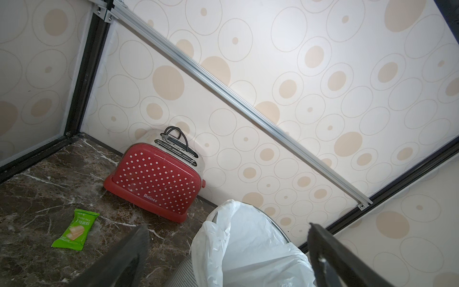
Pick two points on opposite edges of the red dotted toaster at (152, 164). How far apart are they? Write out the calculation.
Real span ≈ 24.1 cm
Opposite edges: (127, 149), (198, 191)
Span in pixels = √((198 − 127)² + (191 − 149)²) = 82 px
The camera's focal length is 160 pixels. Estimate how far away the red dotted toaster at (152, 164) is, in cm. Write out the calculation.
Distance = focal length × real span ÷ span in pixels = 160 × 24.1 ÷ 82 = 47.0 cm
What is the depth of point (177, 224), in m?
0.561
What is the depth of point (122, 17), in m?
0.436
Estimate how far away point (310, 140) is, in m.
0.633
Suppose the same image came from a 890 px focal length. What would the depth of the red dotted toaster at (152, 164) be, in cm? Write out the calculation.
Distance = focal length × real span ÷ span in pixels = 890 × 24.1 ÷ 82 = 261.6 cm
